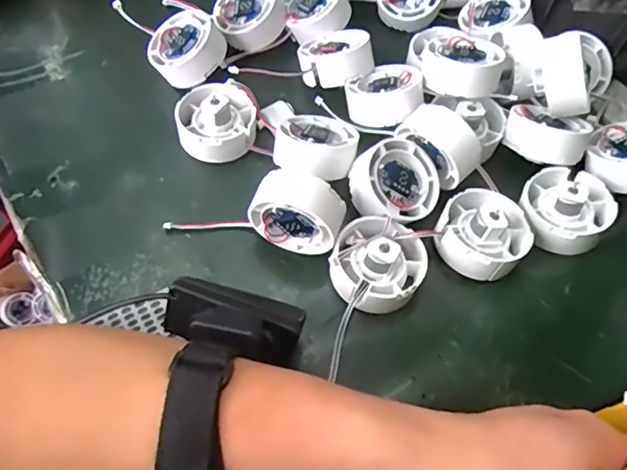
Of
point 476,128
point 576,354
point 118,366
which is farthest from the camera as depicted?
point 476,128

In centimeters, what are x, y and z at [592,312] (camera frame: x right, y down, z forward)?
(16.7, 4.6, 33.0)

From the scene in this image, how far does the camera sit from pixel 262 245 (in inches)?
13.24

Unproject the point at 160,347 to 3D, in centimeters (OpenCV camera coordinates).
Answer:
(-6.9, 5.0, 24.2)

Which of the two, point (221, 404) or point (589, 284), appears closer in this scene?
point (221, 404)

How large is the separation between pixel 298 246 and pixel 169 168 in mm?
107

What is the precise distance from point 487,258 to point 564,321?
5.9 cm

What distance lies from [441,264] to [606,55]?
20.7 cm

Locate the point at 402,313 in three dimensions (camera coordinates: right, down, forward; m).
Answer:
(0.053, 0.047, 0.325)

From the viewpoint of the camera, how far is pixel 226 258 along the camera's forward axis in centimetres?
33.1

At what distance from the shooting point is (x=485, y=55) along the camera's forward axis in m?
0.369

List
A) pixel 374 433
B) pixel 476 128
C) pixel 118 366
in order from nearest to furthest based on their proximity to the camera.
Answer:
1. pixel 374 433
2. pixel 118 366
3. pixel 476 128

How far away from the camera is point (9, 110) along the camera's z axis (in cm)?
38.3

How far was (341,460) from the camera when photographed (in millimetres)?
211

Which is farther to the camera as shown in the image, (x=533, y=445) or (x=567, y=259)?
(x=567, y=259)

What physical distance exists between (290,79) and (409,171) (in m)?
0.123

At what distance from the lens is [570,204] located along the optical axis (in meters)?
0.337

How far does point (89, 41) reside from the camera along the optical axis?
1.352 ft

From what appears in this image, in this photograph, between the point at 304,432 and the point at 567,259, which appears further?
the point at 567,259

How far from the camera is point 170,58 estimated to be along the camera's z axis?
15.14 inches

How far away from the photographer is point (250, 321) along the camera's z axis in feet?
0.871

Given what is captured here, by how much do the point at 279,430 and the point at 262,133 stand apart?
23.1cm

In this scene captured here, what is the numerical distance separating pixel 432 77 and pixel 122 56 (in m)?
0.235
